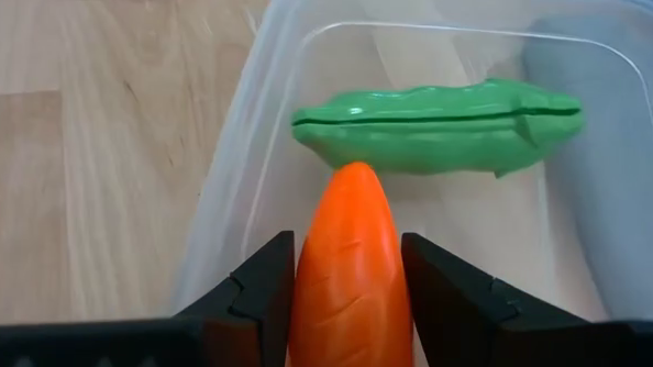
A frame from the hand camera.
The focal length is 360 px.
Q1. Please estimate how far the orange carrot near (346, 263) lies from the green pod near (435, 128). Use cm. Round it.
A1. 6

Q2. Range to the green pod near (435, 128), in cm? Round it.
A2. 12

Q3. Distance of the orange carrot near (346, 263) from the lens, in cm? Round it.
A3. 9

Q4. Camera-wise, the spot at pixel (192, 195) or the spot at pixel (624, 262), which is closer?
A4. spot at pixel (192, 195)

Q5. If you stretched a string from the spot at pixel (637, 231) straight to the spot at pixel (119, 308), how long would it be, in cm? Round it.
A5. 20

